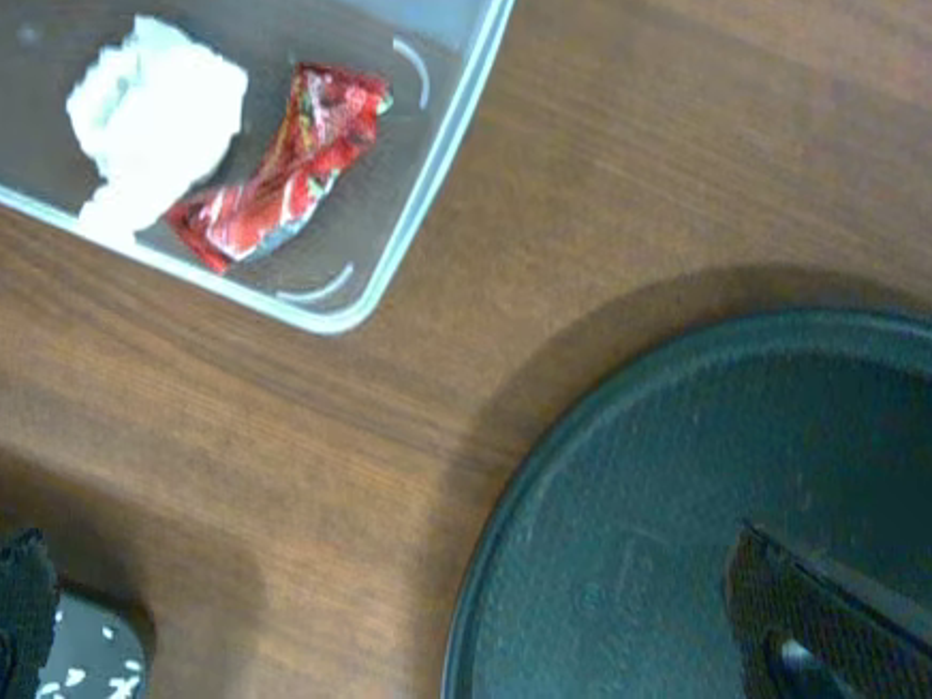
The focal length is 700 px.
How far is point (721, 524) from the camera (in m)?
0.32
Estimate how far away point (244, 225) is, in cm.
29.7
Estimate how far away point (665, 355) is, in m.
0.32
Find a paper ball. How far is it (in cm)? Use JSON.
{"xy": [154, 112], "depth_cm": 30.8}
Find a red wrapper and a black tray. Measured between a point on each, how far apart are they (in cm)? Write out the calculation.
Red wrapper: pixel (281, 199), depth ≈ 29.6 cm
Black tray: pixel (105, 663), depth ≈ 28.8 cm
Offset in the image plane ≈ 20.8 cm
Depth offset = 29.6 - 28.8 = 0.8 cm
Distance = sqrt(offset in the image plane^2 + depth offset^2) = sqrt(20.8^2 + 0.8^2) = 20.8 cm
